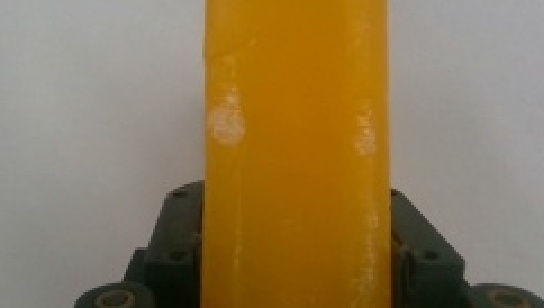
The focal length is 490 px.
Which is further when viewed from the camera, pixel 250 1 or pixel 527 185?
pixel 527 185

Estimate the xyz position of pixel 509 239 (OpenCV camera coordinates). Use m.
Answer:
(0.075, 0.028, 0.159)

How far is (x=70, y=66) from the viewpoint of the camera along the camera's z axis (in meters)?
0.16

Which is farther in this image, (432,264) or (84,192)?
(84,192)

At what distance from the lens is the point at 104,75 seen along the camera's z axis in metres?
0.16

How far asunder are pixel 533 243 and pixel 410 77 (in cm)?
6.7

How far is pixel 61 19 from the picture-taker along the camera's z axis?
16.5cm

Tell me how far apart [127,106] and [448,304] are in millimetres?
120

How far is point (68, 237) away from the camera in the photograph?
0.15 meters

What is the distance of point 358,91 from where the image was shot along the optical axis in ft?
0.26

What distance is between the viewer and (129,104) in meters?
0.16

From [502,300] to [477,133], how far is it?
10.4cm

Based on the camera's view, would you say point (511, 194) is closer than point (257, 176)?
No

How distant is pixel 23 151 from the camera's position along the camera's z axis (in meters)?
0.15

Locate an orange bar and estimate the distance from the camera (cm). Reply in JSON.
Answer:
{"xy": [295, 194], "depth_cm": 7.6}

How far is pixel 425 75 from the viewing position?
0.556 feet

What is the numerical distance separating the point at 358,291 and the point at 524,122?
0.398 feet

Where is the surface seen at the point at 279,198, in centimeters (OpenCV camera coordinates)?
(0.1, 0.7, 7.6)
